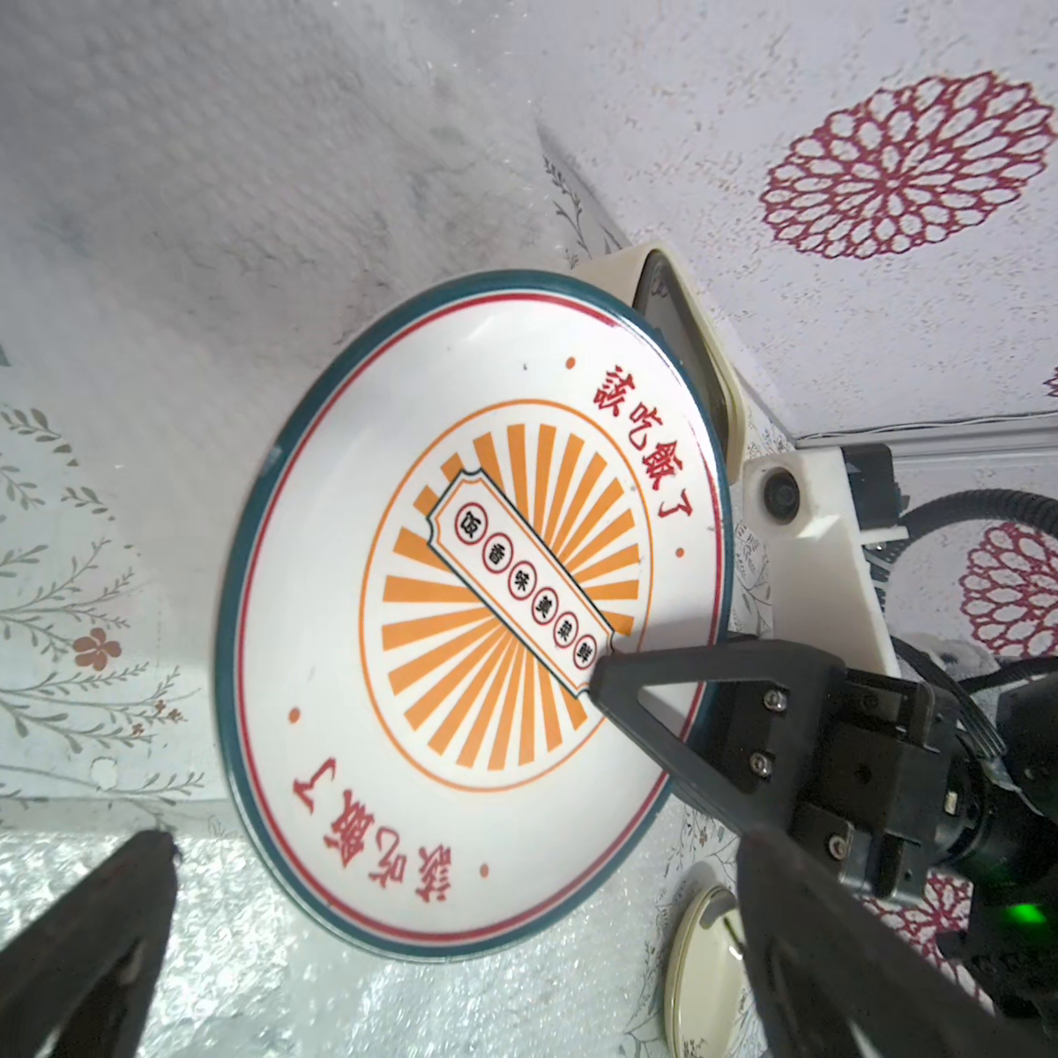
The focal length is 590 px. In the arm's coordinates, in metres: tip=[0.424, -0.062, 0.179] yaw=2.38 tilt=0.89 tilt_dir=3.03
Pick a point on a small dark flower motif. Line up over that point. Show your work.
Small dark flower motif: pixel (97, 648)
Where the gripper would land: (295, 761)
Error right in the image ~ -0.016 m
Error up in the image ~ 0.012 m
Image right, in the arm's axes = (cos(yaw), sin(yaw)) = (cos(2.38), sin(2.38)) = (-0.724, 0.690)
Image up, in the arm's axes = (-sin(yaw), cos(yaw)) = (-0.690, -0.724)
Move = error right * image right + error up * image up = -0.016 * (-0.724, 0.690) + 0.012 * (-0.690, -0.724) = (0.003, -0.020) m
Target = tip + move = (0.424, -0.062) + (0.003, -0.020) = (0.427, -0.082) m
Length of the move = sqrt(0.003**2 + (-0.020)**2) = 0.02022 m
Lined up already (within 0.02 m)? 0.02022 >= 0.02, so no
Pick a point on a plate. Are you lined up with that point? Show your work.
Plate: pixel (486, 526)
Where the gripper would land: (295, 761)
Error right in the image ~ 0.056 m
Error up in the image ~ 0.051 m
Image right, in the arm's axes = (cos(yaw), sin(yaw)) = (cos(2.38), sin(2.38)) = (-0.724, 0.690)
Image up, in the arm's axes = (-sin(yaw), cos(yaw)) = (-0.690, -0.724)
Move = error right * image right + error up * image up = 0.056 * (-0.724, 0.690) + 0.051 * (-0.690, -0.724) = (-0.076, 0.002) m
Target = tip + move = (0.424, -0.062) + (-0.076, 0.002) = (0.348, -0.060) m
Length of the move = sqrt((-0.076)**2 + 0.002**2) = 0.076 m
Lined up (within 0.02 m)? 0.076 >= 0.02, so no
